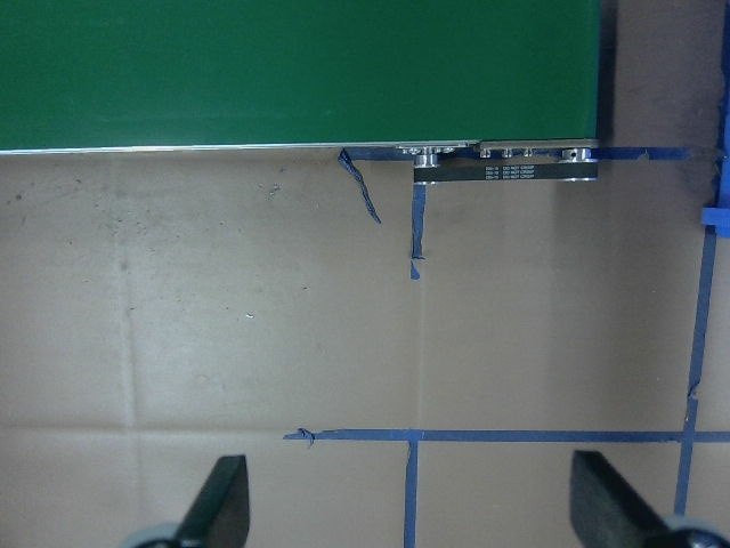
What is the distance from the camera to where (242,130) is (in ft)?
1.161

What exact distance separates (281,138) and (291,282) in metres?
0.132

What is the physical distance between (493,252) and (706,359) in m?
0.204

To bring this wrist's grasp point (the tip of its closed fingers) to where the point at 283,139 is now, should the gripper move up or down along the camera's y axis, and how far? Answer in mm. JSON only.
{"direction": "up", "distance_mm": 147}

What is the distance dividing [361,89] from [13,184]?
30.3 centimetres

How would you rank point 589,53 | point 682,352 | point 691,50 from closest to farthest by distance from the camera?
point 589,53 → point 691,50 → point 682,352

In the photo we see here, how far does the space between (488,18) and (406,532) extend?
42.2 centimetres

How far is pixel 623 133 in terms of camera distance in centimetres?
41.8

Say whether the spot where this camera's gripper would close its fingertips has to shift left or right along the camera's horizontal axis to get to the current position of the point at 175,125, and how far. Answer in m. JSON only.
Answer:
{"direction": "left", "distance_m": 0.140}

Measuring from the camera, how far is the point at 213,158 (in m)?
0.428

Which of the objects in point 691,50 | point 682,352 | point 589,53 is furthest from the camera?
point 682,352

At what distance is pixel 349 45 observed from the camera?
0.347 meters

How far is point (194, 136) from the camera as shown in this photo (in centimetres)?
35.5

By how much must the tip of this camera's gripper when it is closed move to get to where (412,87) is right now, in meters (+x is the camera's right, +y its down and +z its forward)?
(0.018, -0.180, 0.189)

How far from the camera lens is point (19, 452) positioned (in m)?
0.472

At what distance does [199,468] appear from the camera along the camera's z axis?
18.54 inches

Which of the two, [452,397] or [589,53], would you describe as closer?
[589,53]

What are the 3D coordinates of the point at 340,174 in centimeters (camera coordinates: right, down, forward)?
(-2.2, -8.1, 42.8)

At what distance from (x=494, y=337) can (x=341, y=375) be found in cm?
13.4

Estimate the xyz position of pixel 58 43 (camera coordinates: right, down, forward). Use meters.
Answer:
(-0.205, -0.153, 0.350)

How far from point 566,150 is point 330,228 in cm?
18.8

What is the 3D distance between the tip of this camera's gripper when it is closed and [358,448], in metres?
0.320

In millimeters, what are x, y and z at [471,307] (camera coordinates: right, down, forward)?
(87, 28, 443)

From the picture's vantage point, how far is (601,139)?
42.0 cm

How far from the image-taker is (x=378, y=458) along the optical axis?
0.466 meters

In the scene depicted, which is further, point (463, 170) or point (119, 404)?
point (119, 404)

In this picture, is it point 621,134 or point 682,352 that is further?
point 682,352
